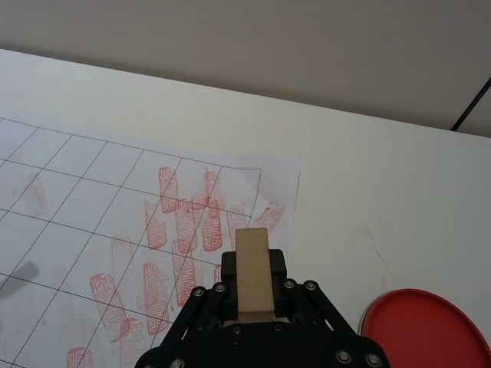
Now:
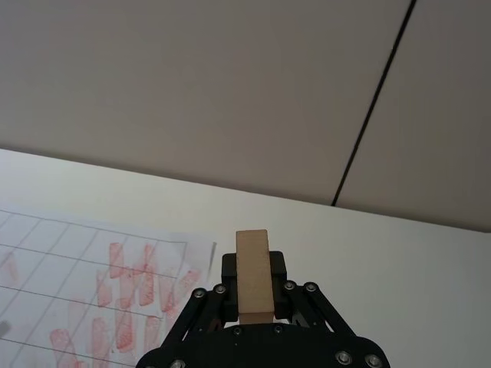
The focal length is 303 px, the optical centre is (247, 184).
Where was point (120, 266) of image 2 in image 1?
[174, 197]
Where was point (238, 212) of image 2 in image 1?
[327, 134]
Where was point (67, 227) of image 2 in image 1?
[103, 146]
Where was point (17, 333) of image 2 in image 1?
[48, 276]
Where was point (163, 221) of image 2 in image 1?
[226, 143]
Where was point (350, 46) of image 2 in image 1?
out of view
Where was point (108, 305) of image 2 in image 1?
[162, 247]
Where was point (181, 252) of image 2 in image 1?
[254, 183]
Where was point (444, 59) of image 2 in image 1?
out of view
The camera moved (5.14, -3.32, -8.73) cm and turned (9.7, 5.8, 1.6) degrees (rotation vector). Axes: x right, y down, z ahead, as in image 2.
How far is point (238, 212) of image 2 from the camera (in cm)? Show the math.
In image 1: (327, 134)
Lens distortion: small
With the camera's turn undone = (327, 134) rotated by (-9.7, -5.8, -1.6) degrees = (293, 185)
Disparity in x = 293 − 238 = 55 px
Pixels from centre = 293 − 247 = 46 px
Depth = (focal length × move right − pixels from centre × move ahead) ÷ disparity = (303 × 5.14 − 46 × (-8.73)) ÷ 55 = (1557.42 − (-401.58)) ÷ 55 = 1959 ÷ 55 = 35.6 cm
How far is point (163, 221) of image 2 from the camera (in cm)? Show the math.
In image 1: (226, 143)
Lens distortion: small
With the camera's turn undone = (226, 143) rotated by (-9.7, -5.8, -1.6) degrees = (195, 195)
Disparity in x = 195 − 163 = 32 px
Pixels from centre = 195 − 247 = -52 px
Depth = (focal length × move right − pixels from centre × move ahead) ÷ disparity = (303 × 5.14 − (-52) × (-8.73)) ÷ 32 = (1557.42 − 453.96) ÷ 32 = 1103.46 ÷ 32 = 34.5 cm
